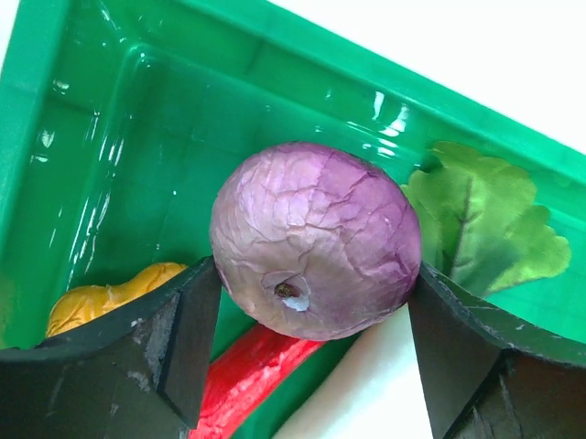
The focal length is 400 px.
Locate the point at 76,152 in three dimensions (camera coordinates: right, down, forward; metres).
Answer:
(-0.080, -0.025, 0.150)

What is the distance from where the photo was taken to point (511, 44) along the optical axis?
8.15 inches

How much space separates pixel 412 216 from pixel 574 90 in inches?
6.84

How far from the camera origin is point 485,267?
0.606 ft

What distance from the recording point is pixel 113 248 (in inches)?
6.98

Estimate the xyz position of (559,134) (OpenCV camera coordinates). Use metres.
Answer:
(0.157, -0.050, 0.223)

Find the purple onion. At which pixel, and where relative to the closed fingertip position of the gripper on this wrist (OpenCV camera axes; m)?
(316,233), offset (-0.001, -0.015, -0.037)

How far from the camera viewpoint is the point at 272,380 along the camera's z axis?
17.2 cm

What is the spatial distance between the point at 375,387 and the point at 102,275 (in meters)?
0.127

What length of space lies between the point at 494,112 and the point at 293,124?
8.6 cm

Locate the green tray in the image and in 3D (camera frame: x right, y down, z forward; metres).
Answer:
(5, 155), at (-0.080, -0.018, 0.114)

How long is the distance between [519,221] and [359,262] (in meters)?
0.112

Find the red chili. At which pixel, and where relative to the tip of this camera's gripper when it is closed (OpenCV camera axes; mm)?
(252,366), offset (-25, 44, 23)

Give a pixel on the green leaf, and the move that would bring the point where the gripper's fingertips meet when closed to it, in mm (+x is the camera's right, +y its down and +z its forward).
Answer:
(485, 219), offset (85, -19, 36)

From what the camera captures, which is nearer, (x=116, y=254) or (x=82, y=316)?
(x=82, y=316)

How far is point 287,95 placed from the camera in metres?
0.175

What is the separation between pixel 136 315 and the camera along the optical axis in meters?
0.092

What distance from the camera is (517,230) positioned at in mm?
182

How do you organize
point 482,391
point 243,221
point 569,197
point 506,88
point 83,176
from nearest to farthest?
point 482,391 → point 243,221 → point 83,176 → point 569,197 → point 506,88

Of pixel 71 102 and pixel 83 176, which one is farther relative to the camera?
pixel 83 176

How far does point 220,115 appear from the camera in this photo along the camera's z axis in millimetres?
178
